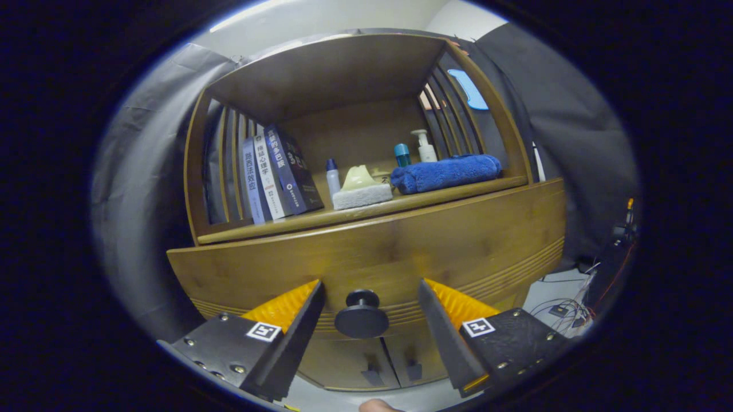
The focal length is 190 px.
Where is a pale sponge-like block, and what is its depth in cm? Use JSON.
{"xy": [370, 195], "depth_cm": 20.5}
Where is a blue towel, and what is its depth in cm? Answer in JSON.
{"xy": [464, 169], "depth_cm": 25.4}
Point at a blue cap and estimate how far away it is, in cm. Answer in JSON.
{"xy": [401, 149], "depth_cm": 45.2}
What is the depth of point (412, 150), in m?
0.55
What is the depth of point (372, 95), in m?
0.49
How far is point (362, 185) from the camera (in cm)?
21.0
